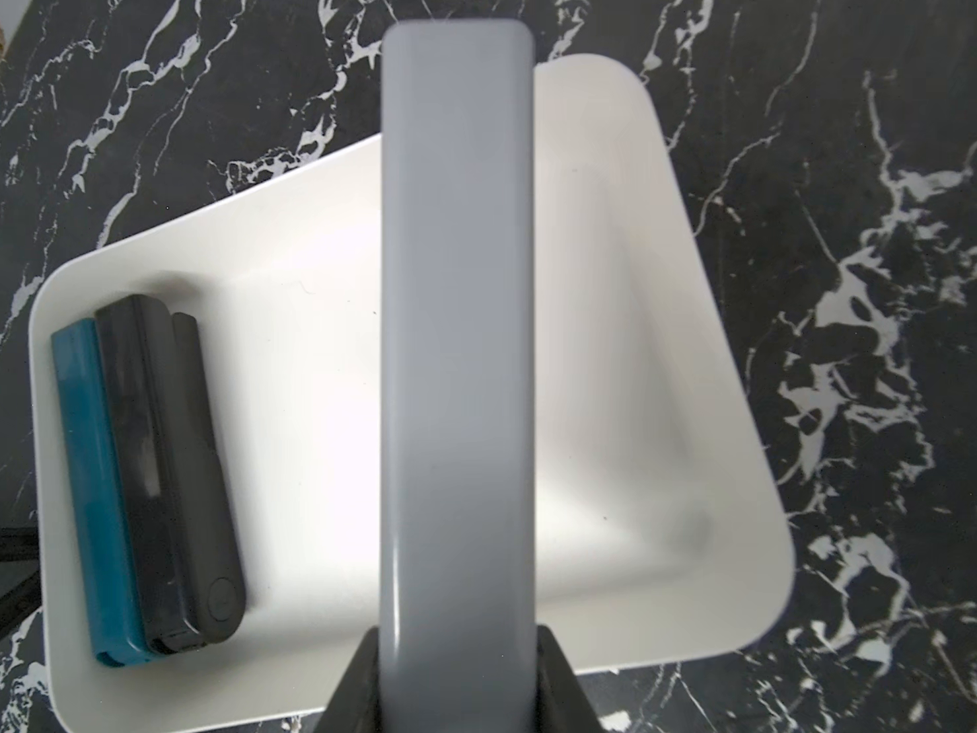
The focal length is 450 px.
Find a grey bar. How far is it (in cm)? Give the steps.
Pixel: (458, 220)
Edges: (382, 403), (534, 403)
Size in pixels = 534 − 382 = 152 px
Physical size ≈ 2.4 cm
Depth = focal length × physical size ÷ size in pixels = 450 × 2.4 ÷ 152 = 7.1 cm
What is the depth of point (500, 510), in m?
0.069
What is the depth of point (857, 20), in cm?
17.7
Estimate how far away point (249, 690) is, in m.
0.174
